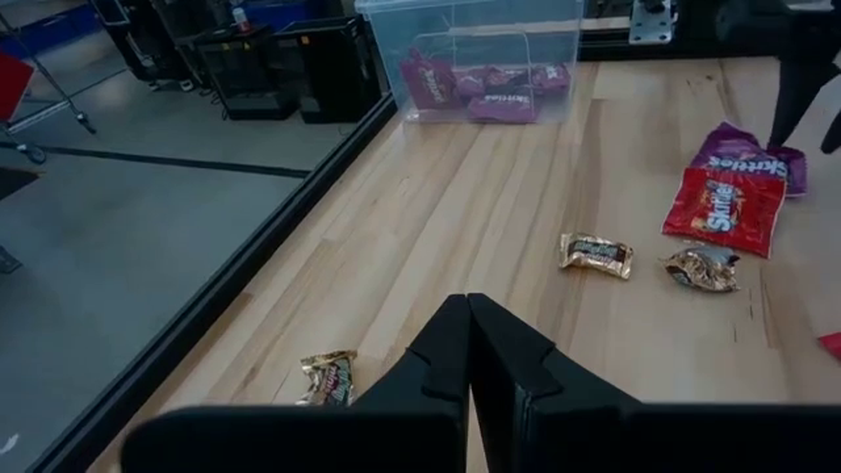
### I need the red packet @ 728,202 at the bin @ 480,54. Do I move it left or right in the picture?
Left.

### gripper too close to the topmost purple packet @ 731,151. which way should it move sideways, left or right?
Left.

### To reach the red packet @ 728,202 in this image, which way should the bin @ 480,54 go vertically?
Down.

